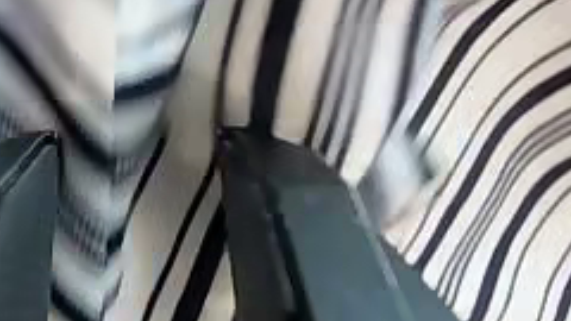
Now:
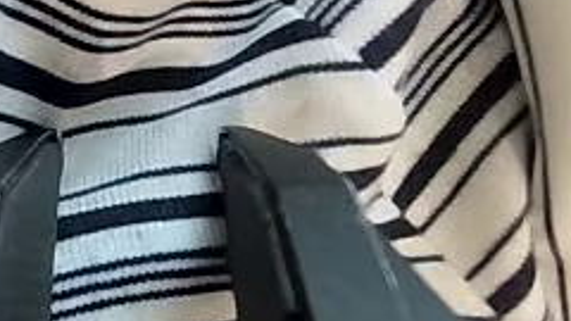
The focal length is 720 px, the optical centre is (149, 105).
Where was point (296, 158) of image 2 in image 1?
on the gripper
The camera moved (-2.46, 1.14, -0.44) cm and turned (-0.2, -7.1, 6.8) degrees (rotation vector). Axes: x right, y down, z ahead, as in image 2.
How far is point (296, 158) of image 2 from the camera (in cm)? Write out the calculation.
Match in image 1: it moves with the camera, so can't triangulate
Depth ≈ 8.7 cm
